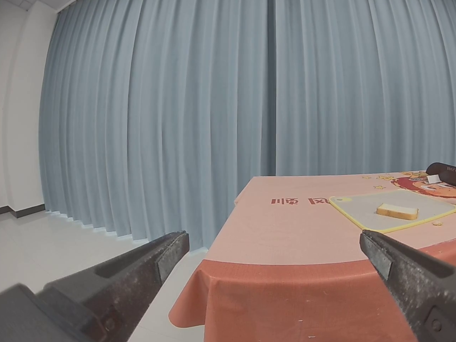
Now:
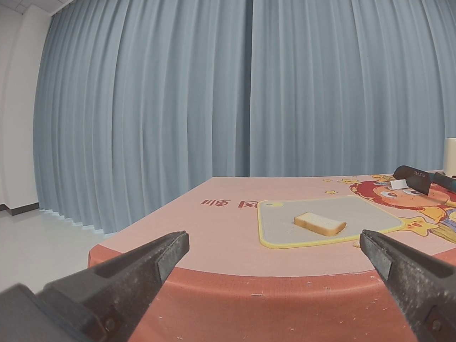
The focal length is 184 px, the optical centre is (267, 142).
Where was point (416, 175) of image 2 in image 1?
[448, 170]
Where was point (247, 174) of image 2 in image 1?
[275, 173]
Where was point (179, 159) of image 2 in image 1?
[200, 159]
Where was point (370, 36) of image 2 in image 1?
[387, 40]
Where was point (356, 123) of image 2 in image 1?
[376, 123]
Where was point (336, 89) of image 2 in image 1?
[357, 91]
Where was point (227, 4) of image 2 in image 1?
[247, 3]
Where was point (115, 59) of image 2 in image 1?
[129, 57]
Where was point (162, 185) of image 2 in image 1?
[182, 186]
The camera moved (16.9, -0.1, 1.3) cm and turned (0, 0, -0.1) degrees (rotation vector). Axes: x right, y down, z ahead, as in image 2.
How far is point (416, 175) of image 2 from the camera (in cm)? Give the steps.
Match in image 1: (448, 170)
Lens distortion: too large to triangulate
Estimated depth ≈ 43.6 cm
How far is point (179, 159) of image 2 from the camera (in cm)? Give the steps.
Match in image 1: (200, 159)
Lens distortion: too large to triangulate
Estimated depth ≈ 129.6 cm
